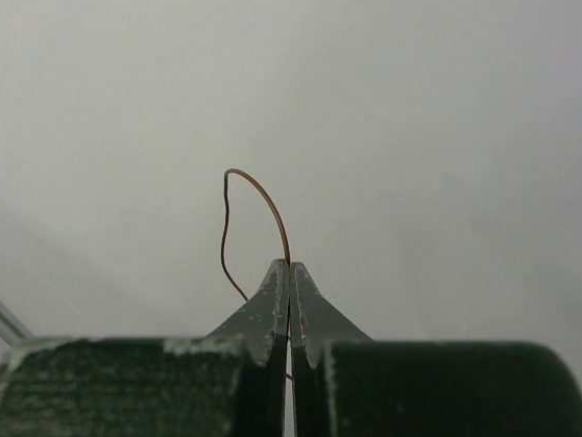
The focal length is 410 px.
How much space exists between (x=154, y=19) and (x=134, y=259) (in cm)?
25.4

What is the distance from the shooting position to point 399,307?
0.34m

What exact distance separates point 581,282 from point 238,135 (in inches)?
10.07

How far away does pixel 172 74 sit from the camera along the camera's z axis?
0.30 metres

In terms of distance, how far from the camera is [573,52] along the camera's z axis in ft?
0.66

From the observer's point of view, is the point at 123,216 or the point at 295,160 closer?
the point at 295,160

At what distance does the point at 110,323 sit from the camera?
1.825 ft

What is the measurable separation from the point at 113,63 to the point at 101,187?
0.13m

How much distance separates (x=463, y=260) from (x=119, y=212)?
1.039 feet

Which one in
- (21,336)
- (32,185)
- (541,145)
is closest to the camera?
(541,145)

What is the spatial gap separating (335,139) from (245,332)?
21.2cm

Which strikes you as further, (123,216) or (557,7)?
(123,216)

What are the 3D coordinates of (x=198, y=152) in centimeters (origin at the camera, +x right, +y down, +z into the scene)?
(-7.4, -5.3, 32.7)

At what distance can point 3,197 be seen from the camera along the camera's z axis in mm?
467

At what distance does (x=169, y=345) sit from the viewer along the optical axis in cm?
3.5

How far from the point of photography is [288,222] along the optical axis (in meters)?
0.33

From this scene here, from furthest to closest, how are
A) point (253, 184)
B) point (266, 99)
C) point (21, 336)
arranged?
point (21, 336)
point (253, 184)
point (266, 99)

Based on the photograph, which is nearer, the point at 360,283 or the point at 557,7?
the point at 557,7

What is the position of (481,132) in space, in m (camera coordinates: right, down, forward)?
(0.112, -0.050, 0.239)

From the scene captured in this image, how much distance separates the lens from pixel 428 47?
0.23 m

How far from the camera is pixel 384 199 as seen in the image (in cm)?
28.5

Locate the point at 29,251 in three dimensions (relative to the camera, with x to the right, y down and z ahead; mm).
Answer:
(-333, 42, 517)

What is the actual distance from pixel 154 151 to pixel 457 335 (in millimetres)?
295
